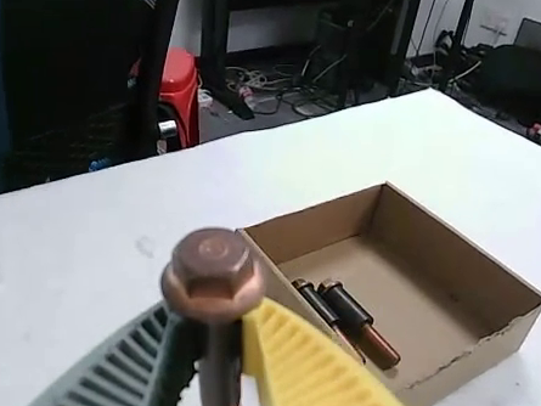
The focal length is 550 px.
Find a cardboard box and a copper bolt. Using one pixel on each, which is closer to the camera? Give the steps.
Cardboard box: pixel (454, 310), depth ≈ 40.8 cm
Copper bolt: pixel (213, 280), depth ≈ 10.7 cm
Depths: 10.7 < 40.8
Closer: copper bolt
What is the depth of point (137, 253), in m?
0.438
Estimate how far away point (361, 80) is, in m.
2.683
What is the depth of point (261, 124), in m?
2.391
